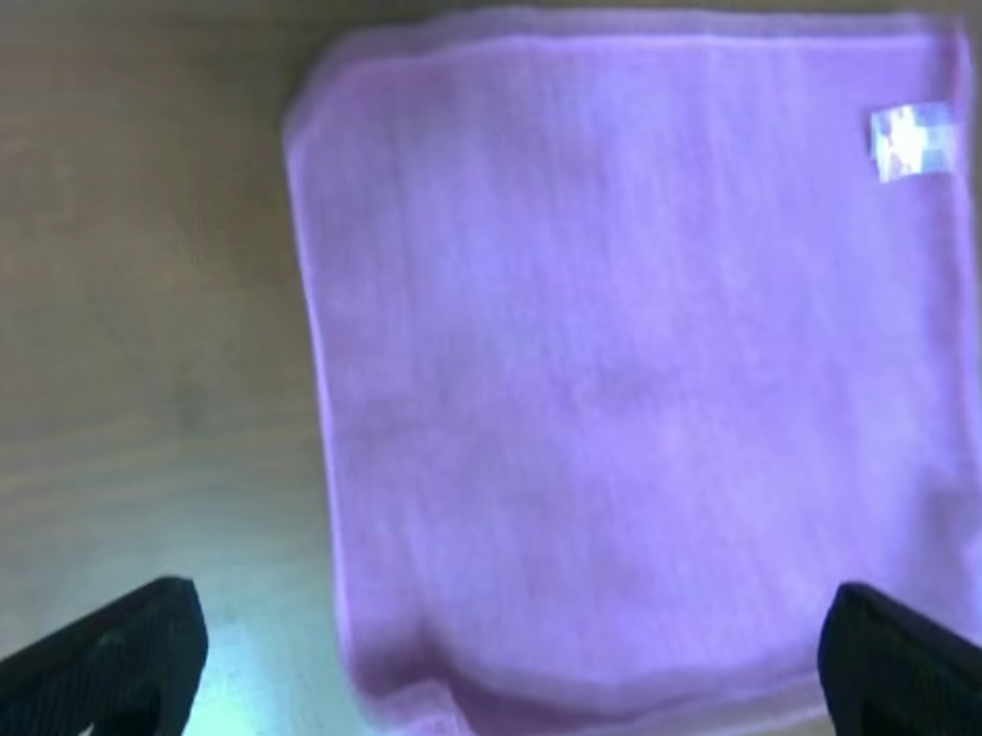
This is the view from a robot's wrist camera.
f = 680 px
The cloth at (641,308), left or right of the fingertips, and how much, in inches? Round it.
From here, 2 in to the right.

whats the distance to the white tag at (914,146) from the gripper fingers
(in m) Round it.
Something like 0.34 m.

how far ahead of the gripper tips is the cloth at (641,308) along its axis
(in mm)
About 200 mm, forward only.

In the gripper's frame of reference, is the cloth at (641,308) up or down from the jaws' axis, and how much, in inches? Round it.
Shift 1 in down.

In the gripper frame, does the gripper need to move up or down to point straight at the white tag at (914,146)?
Move the gripper up.

